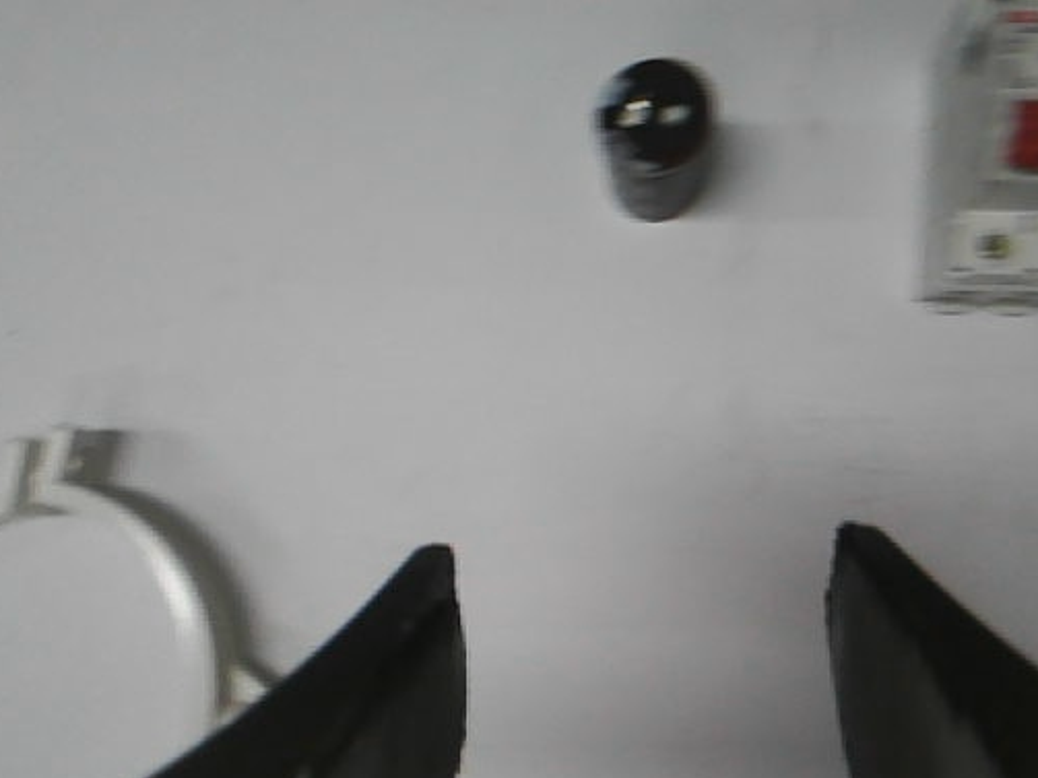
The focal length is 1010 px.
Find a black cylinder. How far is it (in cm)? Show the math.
Location: (657, 108)
Edges: (607, 153), (713, 124)
Size in the image = √((713 − 607)² + (153 − 124)²) = 110 px
Actual size ≈ 2.8 cm
Distance = focal length × actual size ÷ size in the image = 1010 × 2.8 ÷ 110 = 25.7 cm
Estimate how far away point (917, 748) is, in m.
0.089
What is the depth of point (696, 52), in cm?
31.0
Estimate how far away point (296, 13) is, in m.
0.320
